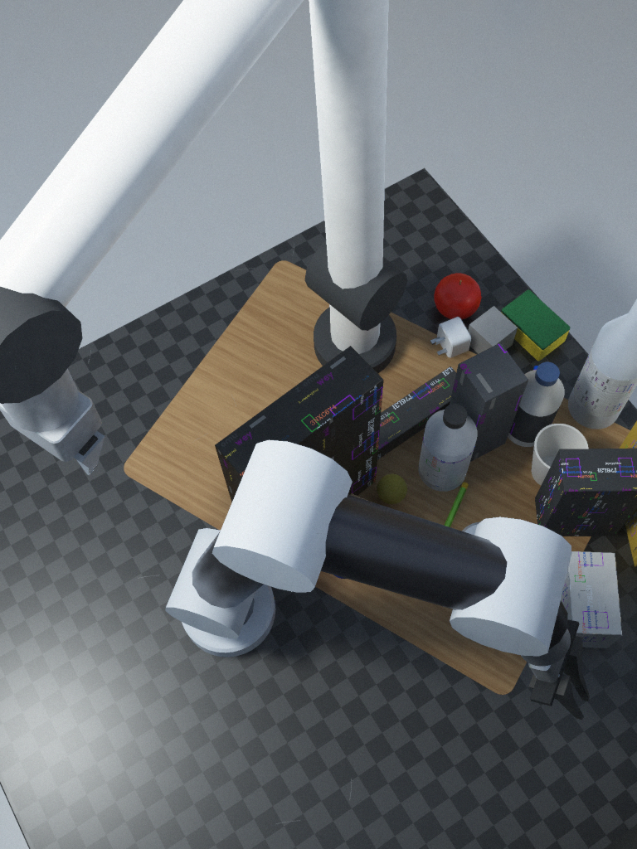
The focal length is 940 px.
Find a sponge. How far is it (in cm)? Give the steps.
Position in the image: (536, 325)
Edges: (510, 302), (557, 347)
Span in pixels = sqrt((557 - 510)^2 + (347 - 302)^2) = 65 px
Real span ≈ 9.8 cm
Depth = focal length * real span / span in pixels = 940 * 9.8 / 65 = 141.7 cm
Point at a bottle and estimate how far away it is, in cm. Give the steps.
Position in the image: (447, 448)
Edges: (423, 440), (471, 454)
Span in pixels = sqrt((471 - 423)^2 + (454 - 440)^2) = 50 px
Real span ≈ 6.5 cm
Depth = focal length * real span / span in pixels = 940 * 6.5 / 50 = 122.2 cm
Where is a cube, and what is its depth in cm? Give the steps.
Position in the image: (491, 331)
Edges: (475, 350), (506, 318)
Span in pixels = sqrt((506 - 475)^2 + (350 - 318)^2) = 45 px
Real span ≈ 6.8 cm
Depth = focal length * real span / span in pixels = 940 * 6.8 / 45 = 142.0 cm
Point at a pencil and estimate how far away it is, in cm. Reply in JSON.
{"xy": [456, 504], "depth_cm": 133.1}
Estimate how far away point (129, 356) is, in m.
1.461
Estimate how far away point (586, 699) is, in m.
1.095
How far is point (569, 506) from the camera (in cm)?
121.0
